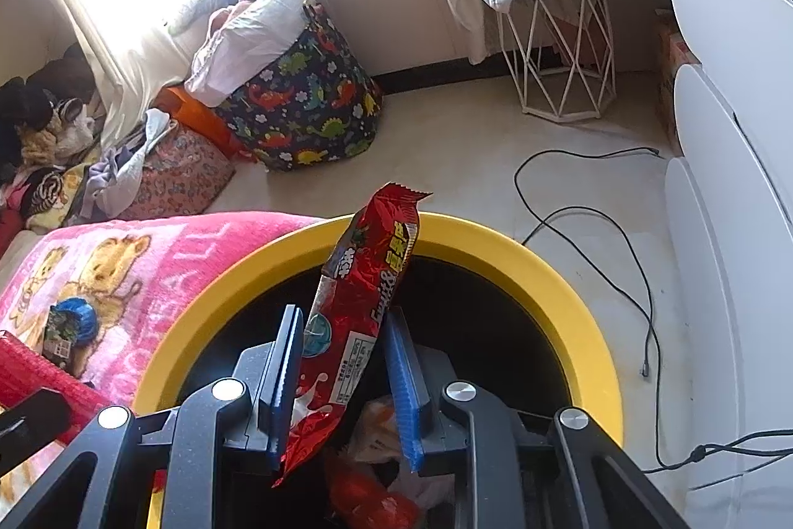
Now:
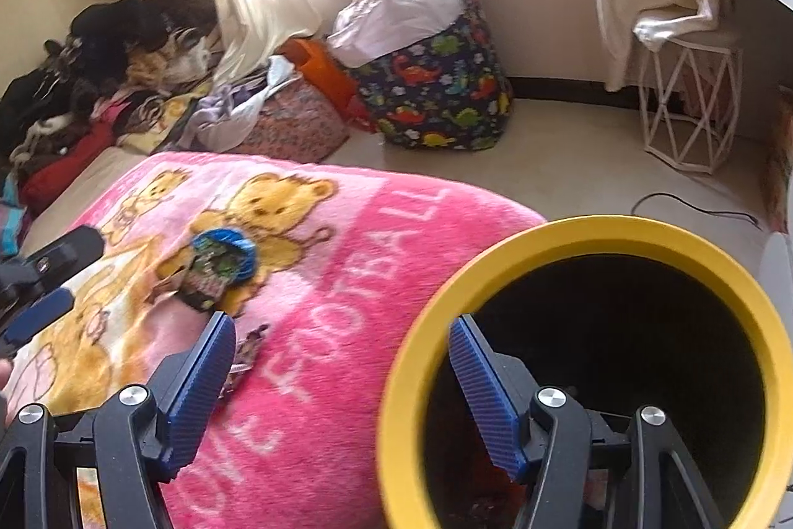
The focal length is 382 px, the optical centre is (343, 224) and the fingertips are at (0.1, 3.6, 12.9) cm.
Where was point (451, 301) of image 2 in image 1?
[179, 339]
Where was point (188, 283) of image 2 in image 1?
[46, 350]
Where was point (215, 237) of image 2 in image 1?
[60, 308]
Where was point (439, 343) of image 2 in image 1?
[169, 380]
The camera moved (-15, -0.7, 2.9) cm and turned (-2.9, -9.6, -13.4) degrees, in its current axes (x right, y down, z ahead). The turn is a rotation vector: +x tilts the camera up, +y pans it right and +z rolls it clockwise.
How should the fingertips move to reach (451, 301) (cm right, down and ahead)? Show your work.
Match in image 1: (179, 339)
Lens distortion: too large to triangulate
Depth ~ 22.4 cm
Right of the camera ~ 6.7 cm
Down from the camera ~ 4.8 cm
Offset = (right, down, depth) - fingertips = (6.7, 4.8, 22.4) - (0.1, 3.6, 12.9) = (6.6, 1.2, 9.5) cm
Between the fingers? no
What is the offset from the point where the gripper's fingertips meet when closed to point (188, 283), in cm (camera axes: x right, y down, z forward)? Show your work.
Match in image 1: (46, 350)
Lens distortion: too large to triangulate
Depth ~ 34.7 cm
Right of the camera ~ -15.1 cm
Down from the camera ~ 5.8 cm
Offset = (right, down, depth) - fingertips = (-15.1, 5.8, 34.7) - (0.1, 3.6, 12.9) = (-15.2, 2.2, 21.8) cm
Between the fingers? no
